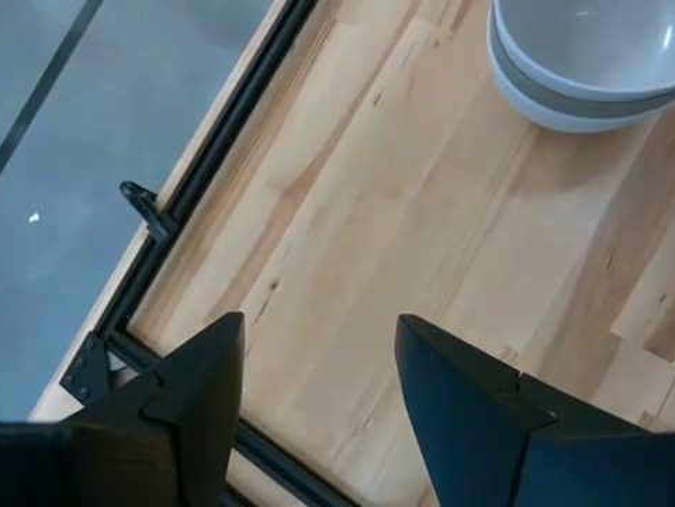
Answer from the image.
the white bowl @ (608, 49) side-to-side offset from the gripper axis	0.234 meters right
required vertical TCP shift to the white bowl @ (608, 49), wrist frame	0.087 meters up
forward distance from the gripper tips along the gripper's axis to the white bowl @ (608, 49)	0.281 meters
